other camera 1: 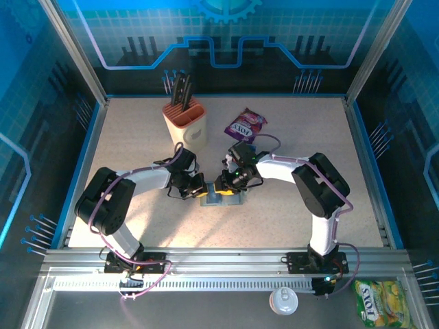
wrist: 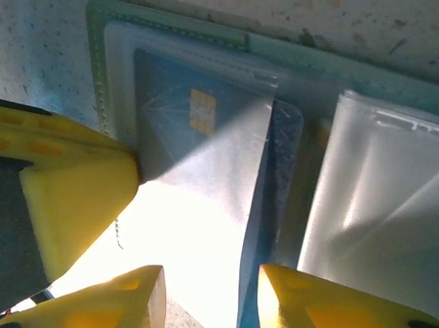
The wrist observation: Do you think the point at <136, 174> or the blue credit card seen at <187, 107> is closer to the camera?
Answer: the blue credit card seen at <187, 107>
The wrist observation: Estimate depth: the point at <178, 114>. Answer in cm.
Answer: 10.3 centimeters
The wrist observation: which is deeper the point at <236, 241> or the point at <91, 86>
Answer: the point at <91, 86>
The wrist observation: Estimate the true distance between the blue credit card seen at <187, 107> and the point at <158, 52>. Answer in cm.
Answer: 1.7 centimeters
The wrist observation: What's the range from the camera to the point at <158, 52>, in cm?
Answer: 10.0 centimeters
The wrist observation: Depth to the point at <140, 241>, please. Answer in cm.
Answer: 15.3 centimeters
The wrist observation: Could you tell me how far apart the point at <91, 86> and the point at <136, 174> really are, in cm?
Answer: 4.3 centimeters
